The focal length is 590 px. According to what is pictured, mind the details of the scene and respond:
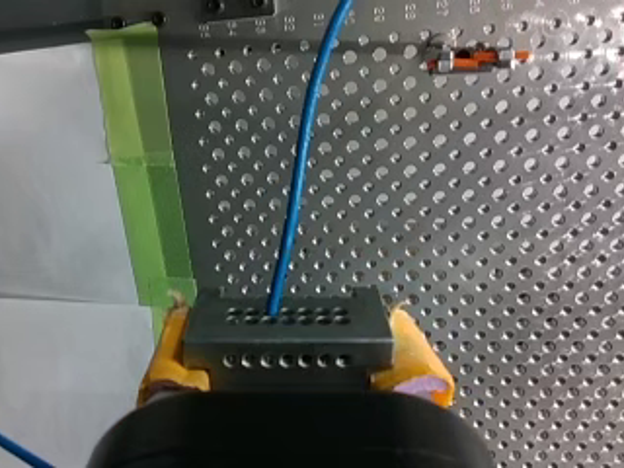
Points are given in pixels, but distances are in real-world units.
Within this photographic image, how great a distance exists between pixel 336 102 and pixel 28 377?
1.231ft

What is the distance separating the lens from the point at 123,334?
0.49 m

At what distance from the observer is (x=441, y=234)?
17.23 inches

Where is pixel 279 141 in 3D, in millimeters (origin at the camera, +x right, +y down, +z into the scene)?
(-24, -67, 428)

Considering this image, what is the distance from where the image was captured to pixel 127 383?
51.3cm

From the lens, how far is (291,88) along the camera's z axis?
0.42 m

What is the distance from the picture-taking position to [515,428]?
1.585ft

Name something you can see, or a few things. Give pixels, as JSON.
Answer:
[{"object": "grey connector", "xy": [287, 350]}]

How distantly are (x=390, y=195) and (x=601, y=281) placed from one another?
16.4 centimetres

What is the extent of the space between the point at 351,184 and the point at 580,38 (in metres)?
0.17

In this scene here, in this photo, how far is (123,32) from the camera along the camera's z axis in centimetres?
41.4

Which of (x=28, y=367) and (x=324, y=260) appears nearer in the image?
(x=324, y=260)

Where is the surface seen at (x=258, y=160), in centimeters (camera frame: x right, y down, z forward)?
(-4.0, -5.4, 43.4)

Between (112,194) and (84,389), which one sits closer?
(112,194)

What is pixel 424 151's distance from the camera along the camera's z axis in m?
0.42

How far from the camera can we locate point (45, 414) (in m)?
0.54

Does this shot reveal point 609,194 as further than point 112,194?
No

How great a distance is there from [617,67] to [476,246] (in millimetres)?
145
